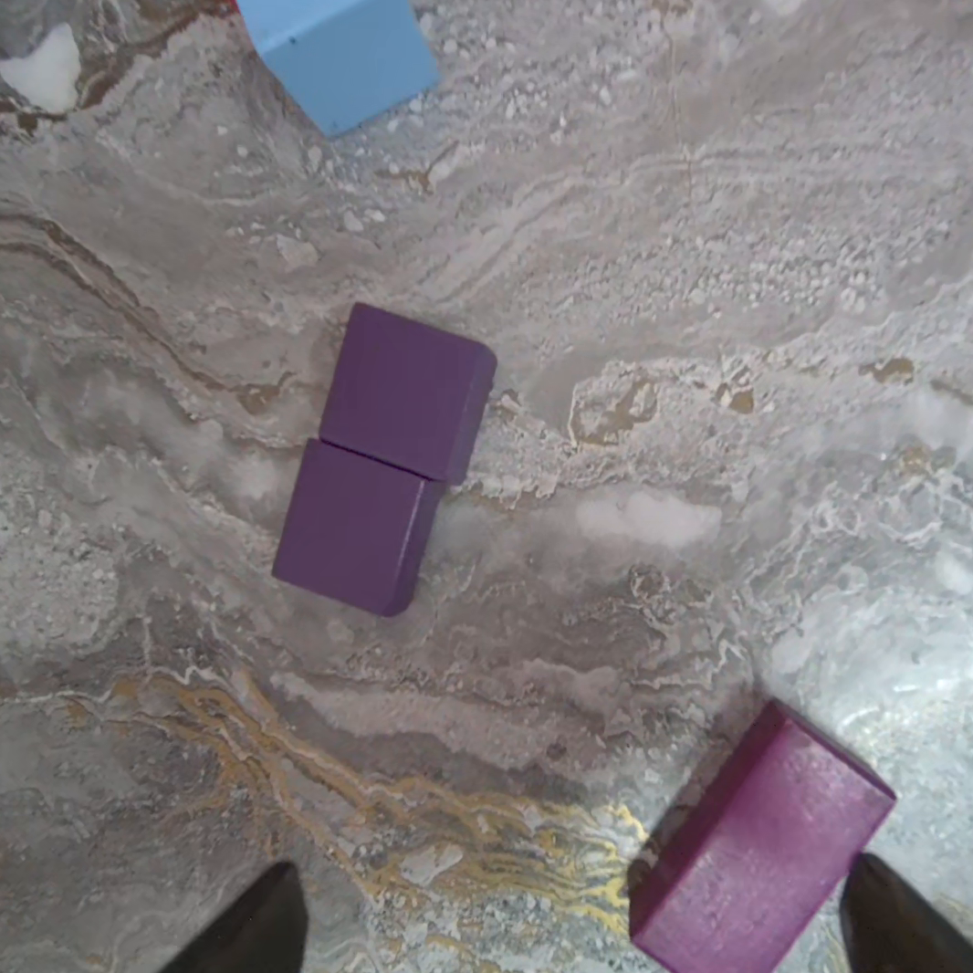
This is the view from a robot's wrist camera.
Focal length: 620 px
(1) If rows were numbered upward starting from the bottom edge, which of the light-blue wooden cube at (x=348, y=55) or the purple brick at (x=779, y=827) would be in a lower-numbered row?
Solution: the purple brick
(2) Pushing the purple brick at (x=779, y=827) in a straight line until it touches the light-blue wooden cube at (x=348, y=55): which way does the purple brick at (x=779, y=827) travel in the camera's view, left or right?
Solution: left
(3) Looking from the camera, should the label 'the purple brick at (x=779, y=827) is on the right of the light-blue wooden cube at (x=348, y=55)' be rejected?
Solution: no
